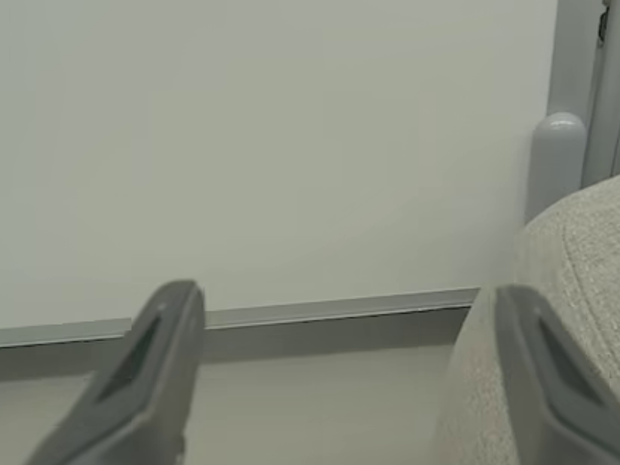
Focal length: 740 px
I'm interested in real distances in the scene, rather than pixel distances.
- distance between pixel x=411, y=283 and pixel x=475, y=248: 0.058 m
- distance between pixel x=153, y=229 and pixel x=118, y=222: 0.026 m
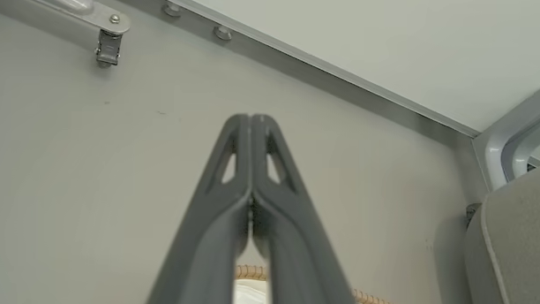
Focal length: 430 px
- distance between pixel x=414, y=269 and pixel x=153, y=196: 0.396 m
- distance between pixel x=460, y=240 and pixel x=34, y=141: 0.659 m
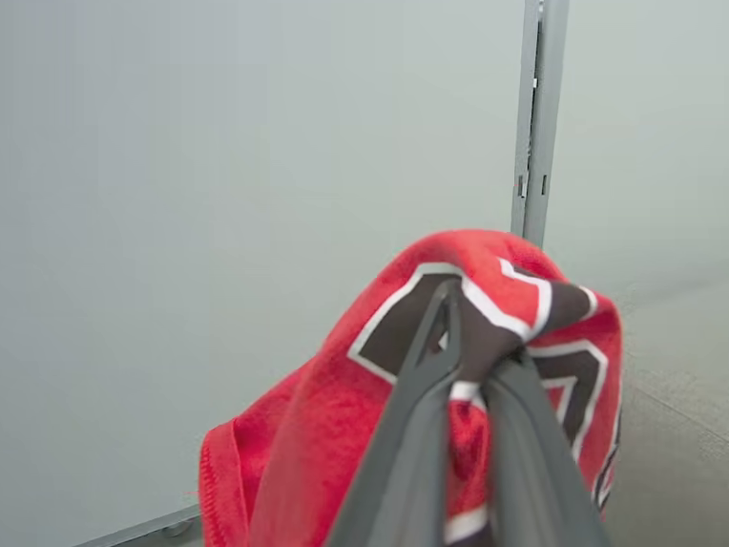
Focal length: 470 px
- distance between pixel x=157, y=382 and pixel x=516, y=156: 0.583 m
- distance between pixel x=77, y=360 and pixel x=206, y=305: 0.140 m
